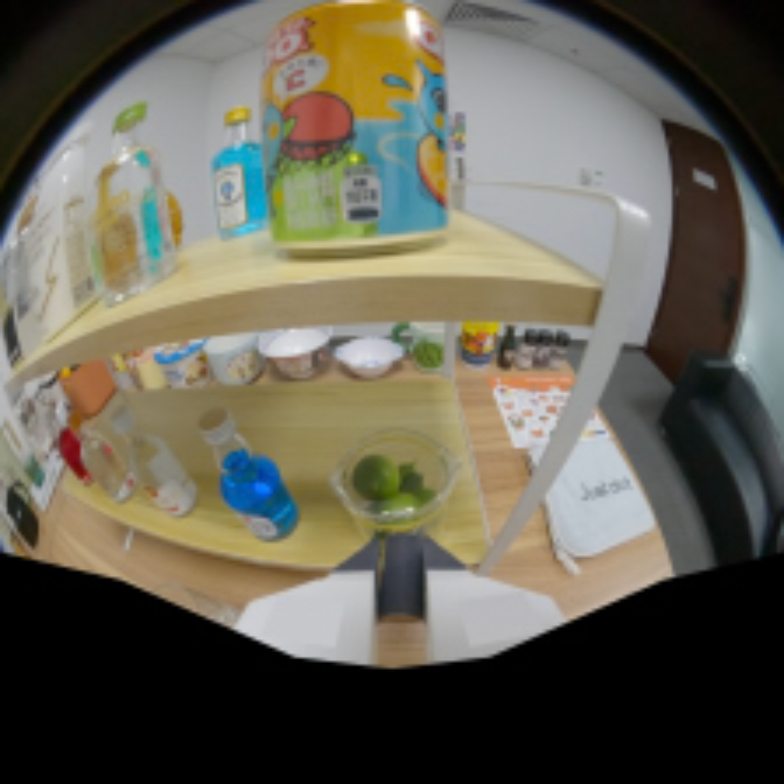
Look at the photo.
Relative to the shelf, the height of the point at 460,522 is 0 mm.
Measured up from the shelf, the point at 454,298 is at 164 mm.
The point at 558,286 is 168 mm above the shelf.
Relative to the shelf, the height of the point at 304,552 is 0 mm.
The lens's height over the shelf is 187 mm.
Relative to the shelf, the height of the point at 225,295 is 168 mm.
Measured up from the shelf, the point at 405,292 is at 165 mm.
